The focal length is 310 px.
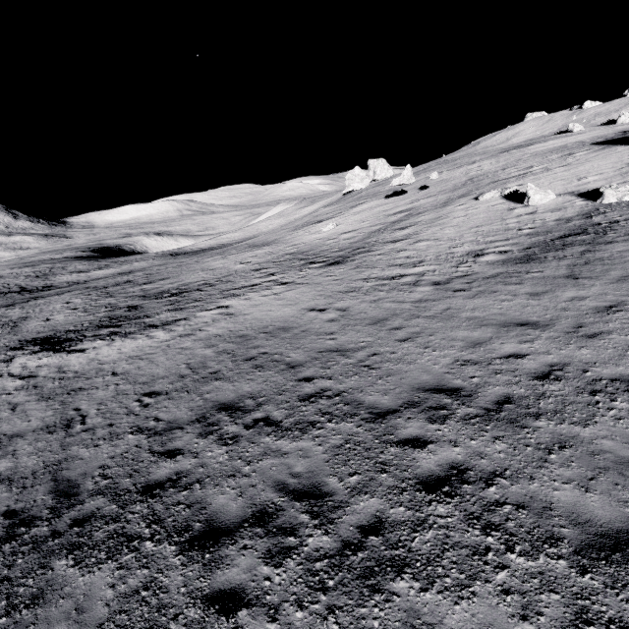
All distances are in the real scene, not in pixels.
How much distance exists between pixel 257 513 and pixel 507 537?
4.01m

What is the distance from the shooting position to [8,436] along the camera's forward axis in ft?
33.4

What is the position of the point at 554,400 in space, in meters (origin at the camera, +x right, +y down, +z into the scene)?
(5.09, 1.82, 6.66)

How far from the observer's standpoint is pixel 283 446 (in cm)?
721

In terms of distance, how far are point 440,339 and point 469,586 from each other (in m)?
7.04

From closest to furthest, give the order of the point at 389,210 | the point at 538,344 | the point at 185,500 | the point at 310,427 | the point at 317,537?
the point at 317,537 → the point at 185,500 → the point at 310,427 → the point at 538,344 → the point at 389,210

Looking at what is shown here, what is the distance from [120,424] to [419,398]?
882 centimetres

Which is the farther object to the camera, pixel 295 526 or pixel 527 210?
pixel 527 210

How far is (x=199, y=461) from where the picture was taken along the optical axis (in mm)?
7352

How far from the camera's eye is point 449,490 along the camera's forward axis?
530 centimetres

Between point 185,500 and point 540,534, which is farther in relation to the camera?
point 185,500

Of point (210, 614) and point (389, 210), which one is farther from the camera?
point (389, 210)

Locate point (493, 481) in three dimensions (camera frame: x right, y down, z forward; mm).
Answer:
(3016, 2802, 5289)

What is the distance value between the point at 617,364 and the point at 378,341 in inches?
241

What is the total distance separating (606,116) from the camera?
7475 cm

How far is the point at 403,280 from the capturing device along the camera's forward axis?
1681cm

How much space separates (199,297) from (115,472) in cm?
1820

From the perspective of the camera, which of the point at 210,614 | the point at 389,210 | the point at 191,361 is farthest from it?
the point at 389,210

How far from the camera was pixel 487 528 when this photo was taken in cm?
462

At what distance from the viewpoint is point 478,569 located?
4.17 metres

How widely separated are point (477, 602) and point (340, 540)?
6.30 feet

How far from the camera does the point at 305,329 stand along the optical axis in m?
13.8

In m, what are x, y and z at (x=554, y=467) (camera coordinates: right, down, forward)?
(4.03, 2.56, 5.27)
